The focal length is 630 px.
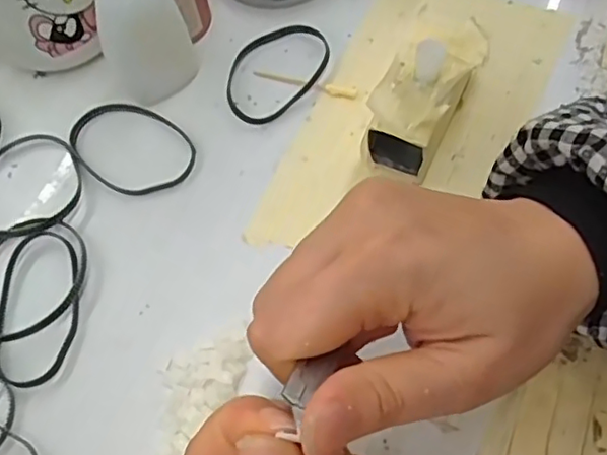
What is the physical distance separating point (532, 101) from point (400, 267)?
20.7cm

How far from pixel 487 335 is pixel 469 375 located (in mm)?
13

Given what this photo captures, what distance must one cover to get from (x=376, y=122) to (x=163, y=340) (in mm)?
139

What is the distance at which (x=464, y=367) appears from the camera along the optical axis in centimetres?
17.6

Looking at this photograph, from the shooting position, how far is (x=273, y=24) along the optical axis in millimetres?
370

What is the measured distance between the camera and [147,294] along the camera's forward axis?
297mm

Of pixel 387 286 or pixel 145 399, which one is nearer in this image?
pixel 387 286

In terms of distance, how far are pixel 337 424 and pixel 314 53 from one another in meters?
0.25

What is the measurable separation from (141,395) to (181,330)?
0.03m

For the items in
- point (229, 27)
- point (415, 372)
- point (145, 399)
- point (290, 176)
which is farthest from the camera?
point (229, 27)

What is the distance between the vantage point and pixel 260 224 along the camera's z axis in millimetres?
311

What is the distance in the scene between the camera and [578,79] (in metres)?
0.34

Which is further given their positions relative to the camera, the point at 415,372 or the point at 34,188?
the point at 34,188

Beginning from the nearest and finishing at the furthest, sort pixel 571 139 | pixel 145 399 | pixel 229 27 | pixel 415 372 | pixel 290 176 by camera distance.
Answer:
pixel 415 372
pixel 571 139
pixel 145 399
pixel 290 176
pixel 229 27

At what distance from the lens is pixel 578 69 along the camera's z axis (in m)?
0.34

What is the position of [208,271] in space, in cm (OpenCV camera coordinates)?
(-4.5, 2.1, 30.1)

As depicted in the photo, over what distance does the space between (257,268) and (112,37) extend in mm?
134

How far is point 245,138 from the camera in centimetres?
33.6

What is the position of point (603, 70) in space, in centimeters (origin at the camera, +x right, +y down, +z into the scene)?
(16.6, -8.6, 34.0)

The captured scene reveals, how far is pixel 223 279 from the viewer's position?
299 mm

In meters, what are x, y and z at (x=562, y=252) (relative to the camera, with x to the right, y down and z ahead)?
(0.085, 0.008, 0.201)

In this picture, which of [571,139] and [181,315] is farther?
[181,315]

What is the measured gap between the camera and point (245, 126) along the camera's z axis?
0.34 m
